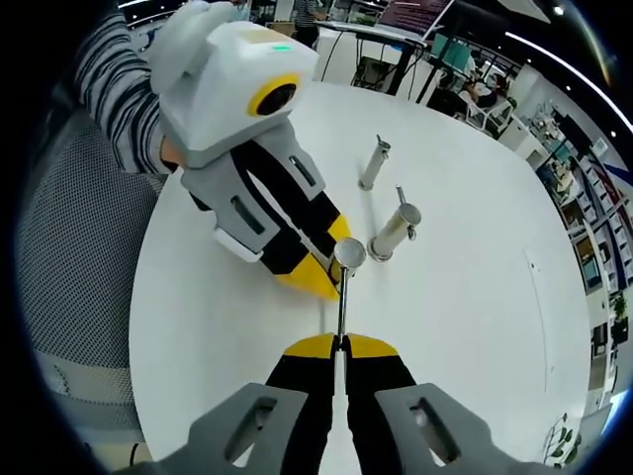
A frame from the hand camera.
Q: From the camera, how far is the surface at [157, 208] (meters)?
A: 0.178
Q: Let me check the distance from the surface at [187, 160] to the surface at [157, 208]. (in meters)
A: 0.161
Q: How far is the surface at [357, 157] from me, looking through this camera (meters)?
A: 0.264
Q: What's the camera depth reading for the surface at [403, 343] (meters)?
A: 0.162
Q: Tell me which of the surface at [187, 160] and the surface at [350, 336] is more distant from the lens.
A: surface at [350, 336]
